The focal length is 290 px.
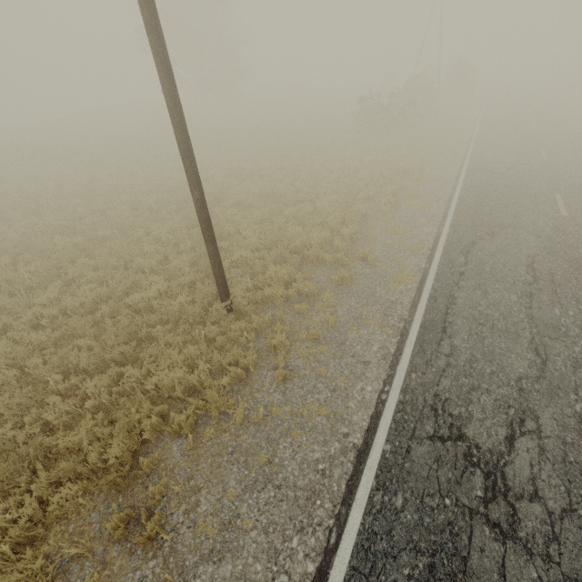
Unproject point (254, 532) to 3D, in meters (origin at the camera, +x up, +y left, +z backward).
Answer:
(-3.53, 0.54, -4.25)

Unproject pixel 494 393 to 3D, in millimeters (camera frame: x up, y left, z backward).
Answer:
(-1924, -3822, -5473)

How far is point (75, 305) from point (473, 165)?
19.0 meters

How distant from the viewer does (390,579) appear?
367 centimetres

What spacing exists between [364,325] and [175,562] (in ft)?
18.3

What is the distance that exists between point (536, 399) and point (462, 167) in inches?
558

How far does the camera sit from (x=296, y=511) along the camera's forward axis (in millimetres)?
4418

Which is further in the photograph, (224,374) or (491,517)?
(224,374)

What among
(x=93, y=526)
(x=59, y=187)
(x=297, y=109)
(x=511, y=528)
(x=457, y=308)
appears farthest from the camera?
(x=297, y=109)

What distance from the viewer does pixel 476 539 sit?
153 inches

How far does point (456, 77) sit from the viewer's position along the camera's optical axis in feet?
107

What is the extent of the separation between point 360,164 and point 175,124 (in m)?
14.3

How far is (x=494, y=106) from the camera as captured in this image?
28.4 metres

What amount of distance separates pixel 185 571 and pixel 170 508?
32.7 inches

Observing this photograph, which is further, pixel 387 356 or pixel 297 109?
pixel 297 109

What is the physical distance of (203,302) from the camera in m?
8.23

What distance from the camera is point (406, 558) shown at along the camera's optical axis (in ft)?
12.5

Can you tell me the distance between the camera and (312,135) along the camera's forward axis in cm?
2288

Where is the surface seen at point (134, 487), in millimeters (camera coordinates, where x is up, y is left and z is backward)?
(-3243, 2584, -4793)

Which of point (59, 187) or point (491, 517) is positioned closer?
point (491, 517)

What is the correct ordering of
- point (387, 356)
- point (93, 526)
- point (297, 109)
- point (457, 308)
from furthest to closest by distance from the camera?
point (297, 109), point (457, 308), point (387, 356), point (93, 526)

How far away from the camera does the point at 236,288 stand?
788 centimetres
